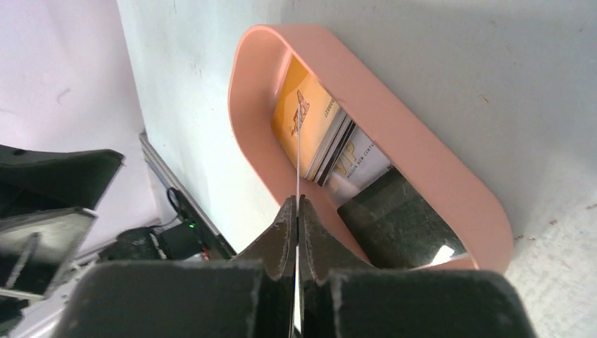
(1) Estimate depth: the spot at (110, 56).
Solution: 577 millimeters
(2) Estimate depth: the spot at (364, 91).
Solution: 148 millimeters
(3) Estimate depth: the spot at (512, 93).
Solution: 122 millimeters
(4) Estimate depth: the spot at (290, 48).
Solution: 150 millimeters
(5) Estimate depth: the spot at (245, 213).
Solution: 376 millimeters
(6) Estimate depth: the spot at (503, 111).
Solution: 127 millimeters
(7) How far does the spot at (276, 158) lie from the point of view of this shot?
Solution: 231 millimeters
